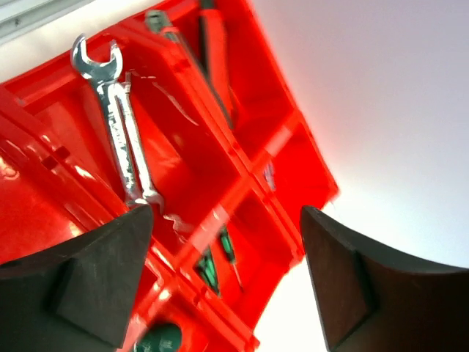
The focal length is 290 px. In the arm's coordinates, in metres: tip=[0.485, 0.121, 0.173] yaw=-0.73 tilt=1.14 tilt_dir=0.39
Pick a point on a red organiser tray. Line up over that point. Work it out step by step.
Red organiser tray: at (207, 166)
Spot straight below the gripper: (111, 207)
Error right in the picture: about 0.085 m
Error up in the picture: about 0.041 m
Picture right, in the arm's axes = (cos(yaw), sin(yaw)) = (cos(-0.73), sin(-0.73)) = (0.745, -0.667)
Picture up, in the arm's axes = (-sin(yaw), cos(yaw)) = (0.667, 0.745)
Move = error right * picture right + error up * picture up = 0.085 * (0.745, -0.667) + 0.041 * (0.667, 0.745) = (0.091, -0.026) m
New position = tip + move = (0.485, 0.121) + (0.091, -0.026) = (0.576, 0.095) m
Distance to move = sqrt(0.091^2 + (-0.026)^2) = 0.095 m
Lined up to begin with (within 0.02 m)? 0.095 >= 0.02, so no
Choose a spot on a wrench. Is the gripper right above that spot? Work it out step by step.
Wrench: at (101, 75)
Spot straight below the gripper: (111, 207)
Error right in the picture: about -0.028 m
Error up in the picture: about 0.102 m
Picture right, in the arm's axes = (cos(yaw), sin(yaw)) = (cos(-0.73), sin(-0.73)) = (0.745, -0.667)
Picture up, in the arm's axes = (-sin(yaw), cos(yaw)) = (0.667, 0.745)
Move = error right * picture right + error up * picture up = -0.028 * (0.745, -0.667) + 0.102 * (0.667, 0.745) = (0.047, 0.095) m
New position = tip + move = (0.485, 0.121) + (0.047, 0.095) = (0.532, 0.216) m
Distance to move = sqrt(0.047^2 + 0.095^2) = 0.106 m
Lined up (within 0.02 m)? 0.106 >= 0.02, so no
